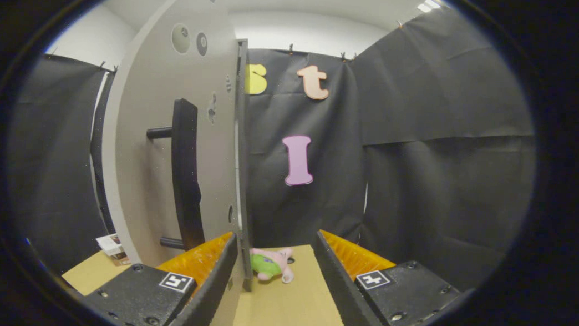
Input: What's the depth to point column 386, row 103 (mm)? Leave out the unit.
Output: 758
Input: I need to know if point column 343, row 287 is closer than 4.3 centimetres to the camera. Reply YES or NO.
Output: NO
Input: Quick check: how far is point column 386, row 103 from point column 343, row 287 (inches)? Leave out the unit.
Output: 36.5
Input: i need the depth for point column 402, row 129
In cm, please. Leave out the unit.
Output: 68.0
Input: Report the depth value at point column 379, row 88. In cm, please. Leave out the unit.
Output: 78.0
